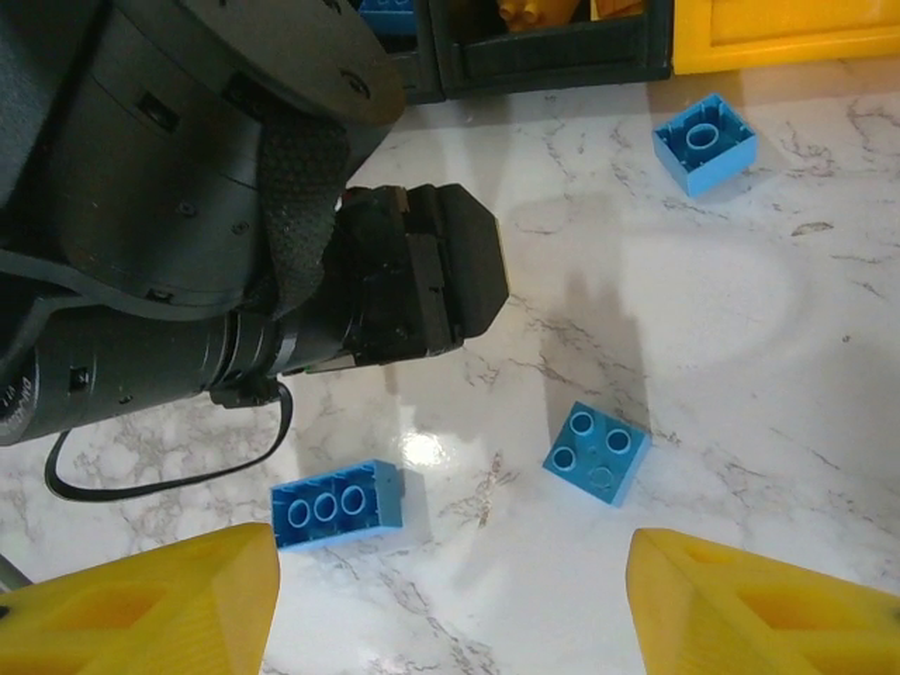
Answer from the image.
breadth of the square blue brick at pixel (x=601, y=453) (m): 0.034
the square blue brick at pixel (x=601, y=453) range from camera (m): 0.220
